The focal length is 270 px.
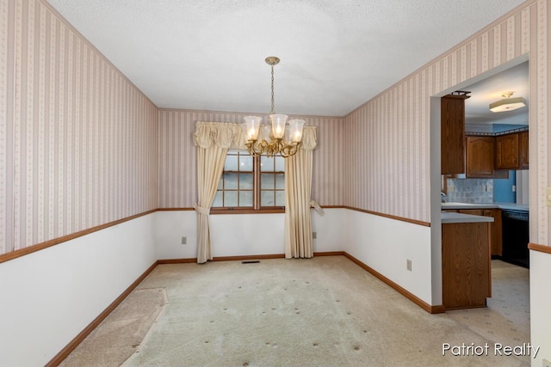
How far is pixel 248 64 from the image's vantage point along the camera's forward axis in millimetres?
2871

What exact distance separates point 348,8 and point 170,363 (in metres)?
2.95

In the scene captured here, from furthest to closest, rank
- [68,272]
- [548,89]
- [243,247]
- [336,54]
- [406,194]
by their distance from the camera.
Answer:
[243,247] → [406,194] → [336,54] → [68,272] → [548,89]

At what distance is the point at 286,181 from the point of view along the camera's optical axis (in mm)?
4855

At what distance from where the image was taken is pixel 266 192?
500 cm

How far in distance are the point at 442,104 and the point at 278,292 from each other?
293cm

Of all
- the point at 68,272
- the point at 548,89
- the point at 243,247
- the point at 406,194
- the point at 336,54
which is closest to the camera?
the point at 548,89

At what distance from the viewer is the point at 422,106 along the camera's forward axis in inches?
117

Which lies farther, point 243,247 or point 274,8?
point 243,247

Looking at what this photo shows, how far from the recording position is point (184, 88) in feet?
11.8

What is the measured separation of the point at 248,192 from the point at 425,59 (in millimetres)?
3329

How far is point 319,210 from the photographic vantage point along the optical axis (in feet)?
16.4

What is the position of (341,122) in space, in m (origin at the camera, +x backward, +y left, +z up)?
(-5.16, -1.27, 1.18)

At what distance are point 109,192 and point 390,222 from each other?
11.3ft

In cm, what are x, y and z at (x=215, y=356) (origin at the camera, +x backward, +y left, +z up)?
(-210, 47, -136)

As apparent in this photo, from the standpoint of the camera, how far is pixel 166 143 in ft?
15.1

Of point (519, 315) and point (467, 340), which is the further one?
point (519, 315)

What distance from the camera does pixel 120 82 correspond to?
3102 mm

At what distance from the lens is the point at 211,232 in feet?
15.4

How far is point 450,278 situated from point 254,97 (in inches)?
133

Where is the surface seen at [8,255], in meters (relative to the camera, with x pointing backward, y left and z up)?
(-1.55, 1.55, -0.42)

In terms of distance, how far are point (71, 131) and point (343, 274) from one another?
3.70 metres

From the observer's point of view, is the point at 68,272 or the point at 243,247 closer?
the point at 68,272
